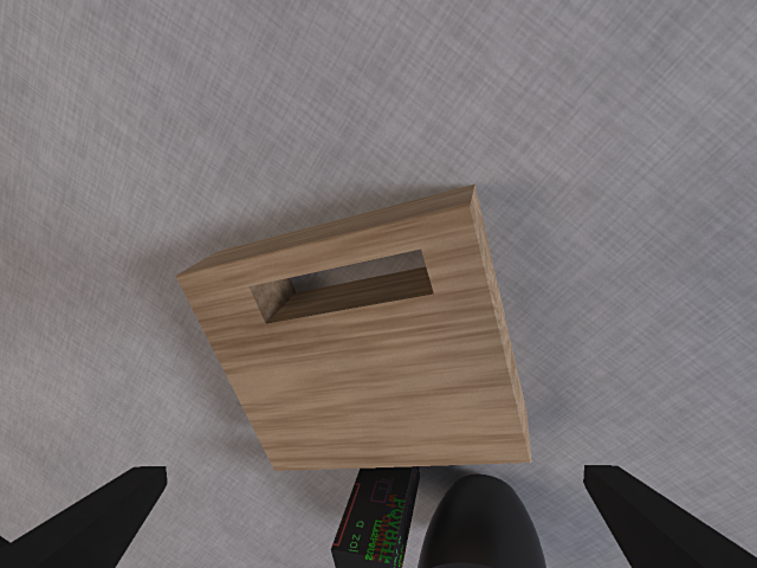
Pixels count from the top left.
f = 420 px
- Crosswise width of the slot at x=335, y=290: 1.5 cm
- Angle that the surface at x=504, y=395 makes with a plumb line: 90°
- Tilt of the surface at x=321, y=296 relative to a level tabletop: 90°
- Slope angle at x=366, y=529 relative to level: 90°
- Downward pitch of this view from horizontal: 61°
